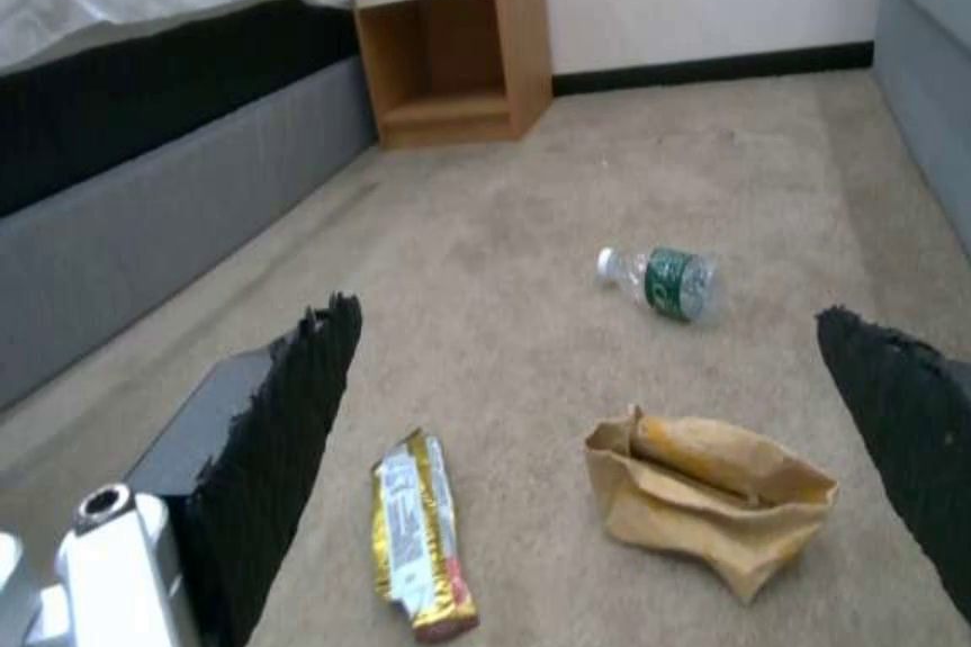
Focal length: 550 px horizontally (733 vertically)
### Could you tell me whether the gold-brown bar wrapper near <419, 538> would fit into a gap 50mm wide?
No.

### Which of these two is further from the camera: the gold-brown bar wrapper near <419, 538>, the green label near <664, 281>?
It's the green label.

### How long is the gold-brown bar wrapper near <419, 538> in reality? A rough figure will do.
around 16cm

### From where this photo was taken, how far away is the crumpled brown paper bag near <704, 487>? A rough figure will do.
The depth is 44cm.

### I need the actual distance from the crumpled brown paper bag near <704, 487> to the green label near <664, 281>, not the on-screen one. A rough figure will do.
Roughly 27cm.

